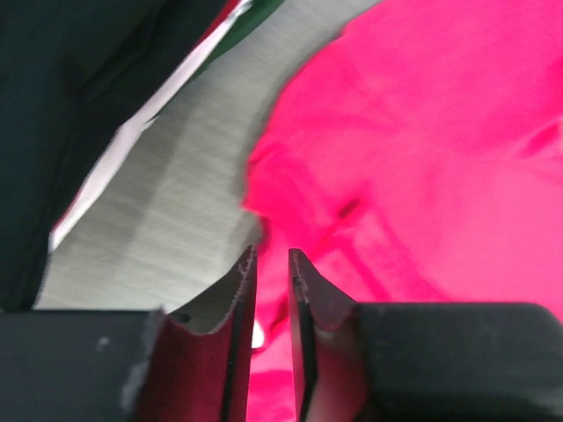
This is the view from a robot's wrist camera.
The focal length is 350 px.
From the lens, the surface at (354, 221) is about 23.9 centimeters away.
From the lens, the surface at (25, 64) is about 10.6 centimeters away.
From the lens, the surface at (273, 227) is about 22.7 centimeters away.
From the lens, the surface at (54, 279) is about 21.3 centimeters away.
